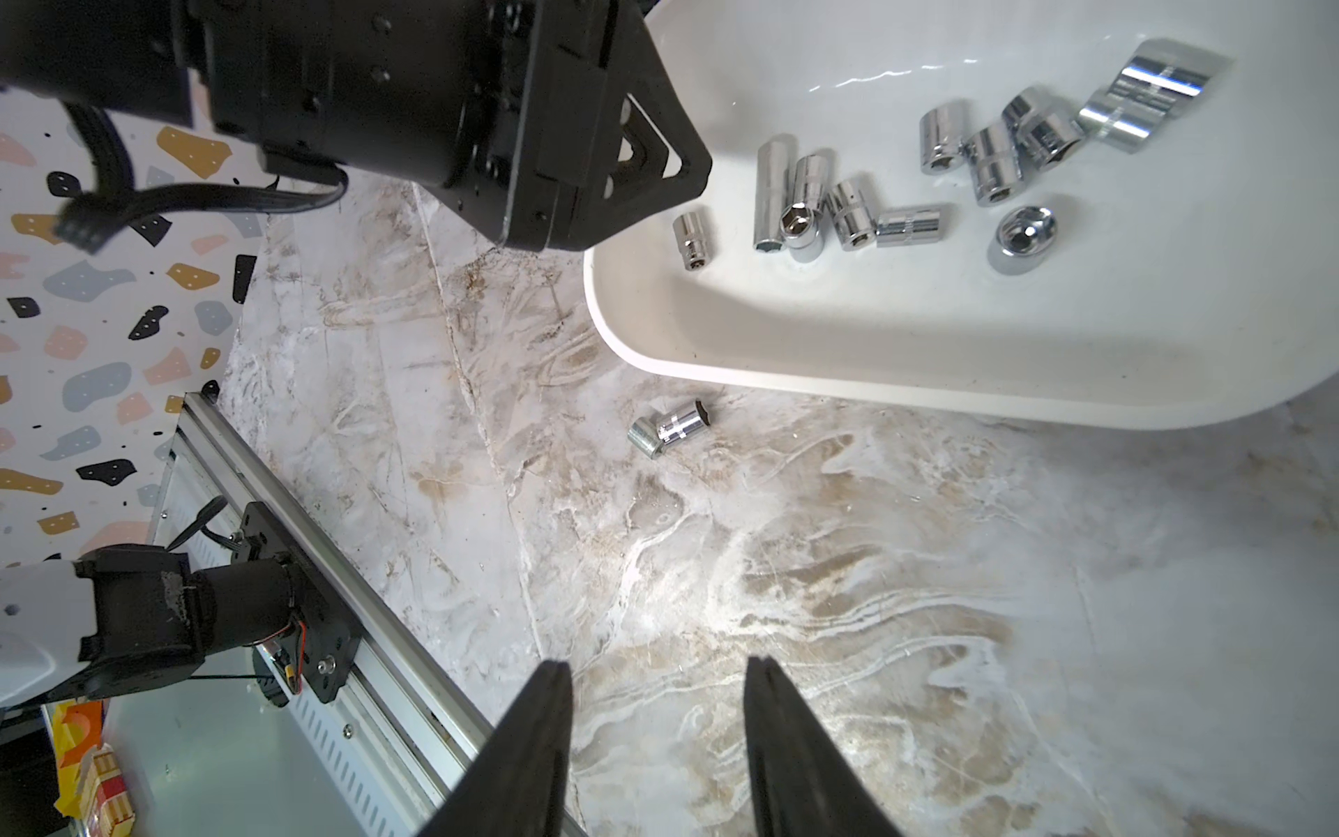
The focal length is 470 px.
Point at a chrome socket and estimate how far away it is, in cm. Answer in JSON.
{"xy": [1039, 117], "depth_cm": 18.7}
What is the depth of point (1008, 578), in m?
0.192
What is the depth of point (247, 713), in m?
0.445
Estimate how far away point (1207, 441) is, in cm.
16.9
